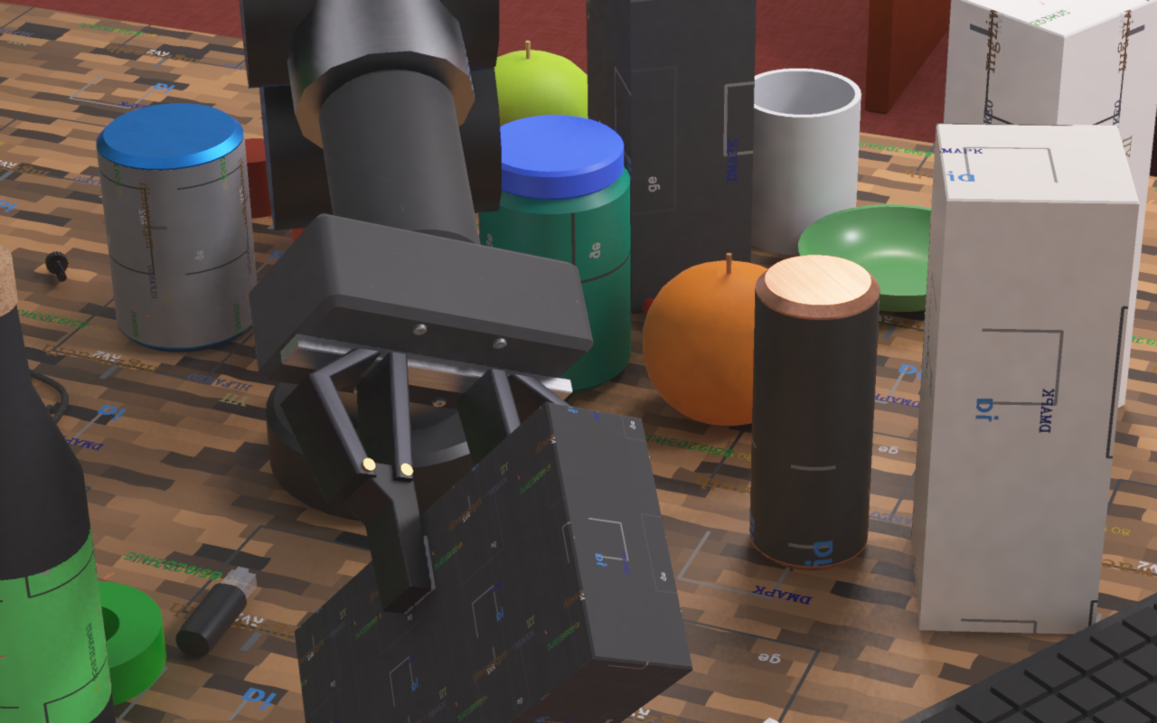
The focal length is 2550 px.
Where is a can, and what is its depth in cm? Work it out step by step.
Location: (178, 225)
Opposite edges: (166, 103), (193, 350)
Size in pixels = sqrt((193 - 166)^2 + (350 - 103)^2) = 248 px
Actual size ≈ 12.7 cm
Depth = focal length * actual size / size in pixels = 2550 * 12.7 / 248 = 130.6 cm
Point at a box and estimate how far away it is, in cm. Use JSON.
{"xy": [517, 594], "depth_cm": 83.0}
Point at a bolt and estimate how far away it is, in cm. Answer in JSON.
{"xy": [57, 265], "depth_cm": 138.1}
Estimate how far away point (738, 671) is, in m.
1.069
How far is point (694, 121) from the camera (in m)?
1.293
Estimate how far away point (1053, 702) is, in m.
1.020
